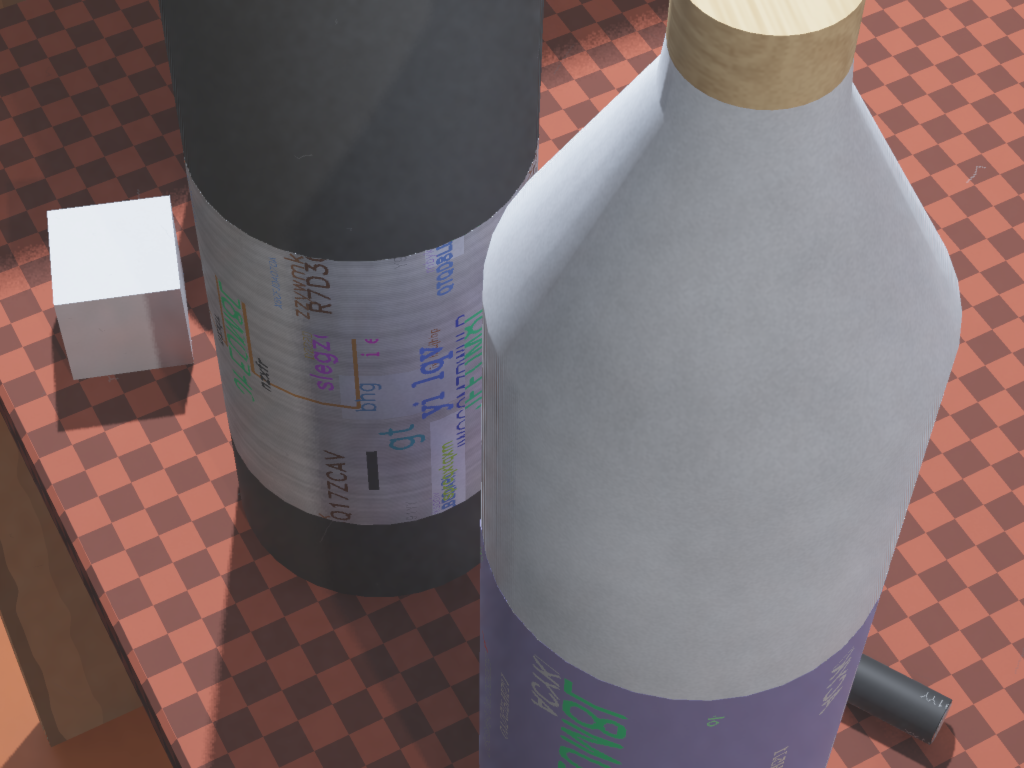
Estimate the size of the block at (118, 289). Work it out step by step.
Actual size ≈ 5.3 cm
Opposite edges: (107, 204), (129, 371)
Size in the image = √((129 − 107)² + (371 − 204)²) = 168 px
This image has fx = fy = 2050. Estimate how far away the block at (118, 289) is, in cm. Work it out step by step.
Depth = focal length × actual size / size in the image = 2050 × 5.3 / 168 = 64.7 cm
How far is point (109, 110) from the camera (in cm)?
71.9
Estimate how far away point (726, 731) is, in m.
0.426
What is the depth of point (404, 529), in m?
0.576
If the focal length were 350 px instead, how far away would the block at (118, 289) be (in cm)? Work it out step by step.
Depth = focal length × actual size / size in the image = 350 × 5.3 / 168 = 11.0 cm
